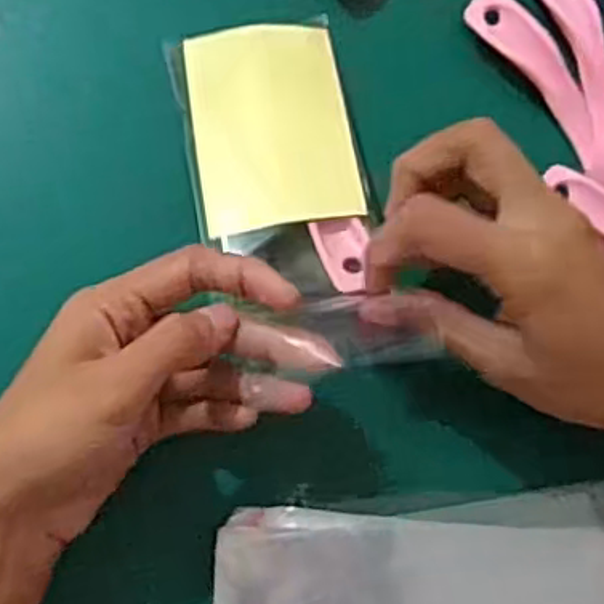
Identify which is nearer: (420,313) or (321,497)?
(420,313)

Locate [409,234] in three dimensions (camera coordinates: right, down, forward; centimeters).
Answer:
(3.6, -2.2, 30.5)

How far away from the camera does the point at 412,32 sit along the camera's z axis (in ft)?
1.309

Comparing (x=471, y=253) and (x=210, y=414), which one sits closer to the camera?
(x=471, y=253)

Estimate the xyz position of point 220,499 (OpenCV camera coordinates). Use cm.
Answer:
(-3.3, 8.0, 35.5)

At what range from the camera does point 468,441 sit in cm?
36.3

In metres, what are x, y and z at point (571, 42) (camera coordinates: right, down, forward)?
(0.111, -0.106, 0.394)

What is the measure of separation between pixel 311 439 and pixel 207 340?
8.5cm

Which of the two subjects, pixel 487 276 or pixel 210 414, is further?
pixel 210 414

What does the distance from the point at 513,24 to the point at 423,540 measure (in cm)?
21.6

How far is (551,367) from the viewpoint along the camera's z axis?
0.304 m

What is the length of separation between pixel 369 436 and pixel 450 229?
0.101 m

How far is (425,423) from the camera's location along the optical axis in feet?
1.196

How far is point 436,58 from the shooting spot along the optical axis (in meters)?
0.399

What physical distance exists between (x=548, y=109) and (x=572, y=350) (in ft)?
0.444

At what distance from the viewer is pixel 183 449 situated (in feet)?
1.160

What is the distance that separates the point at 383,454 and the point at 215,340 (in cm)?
10.3

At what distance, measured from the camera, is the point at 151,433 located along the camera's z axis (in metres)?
0.334

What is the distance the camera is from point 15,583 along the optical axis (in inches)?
11.73

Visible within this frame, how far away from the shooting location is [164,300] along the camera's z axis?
30.9 cm
